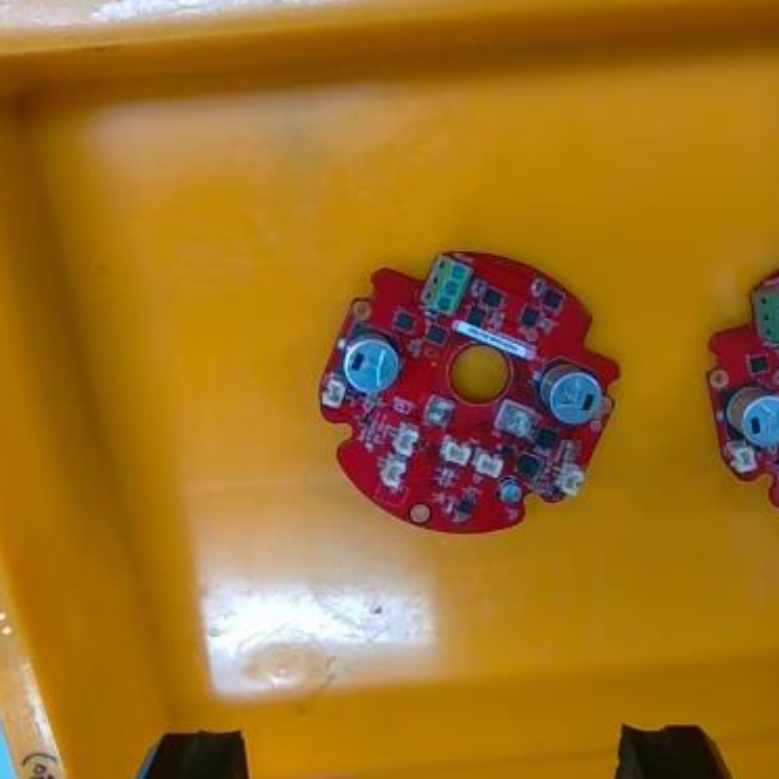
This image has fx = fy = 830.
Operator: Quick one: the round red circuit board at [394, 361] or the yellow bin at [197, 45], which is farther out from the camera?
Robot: The round red circuit board is more distant.
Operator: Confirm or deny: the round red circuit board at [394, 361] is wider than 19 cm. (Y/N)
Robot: N
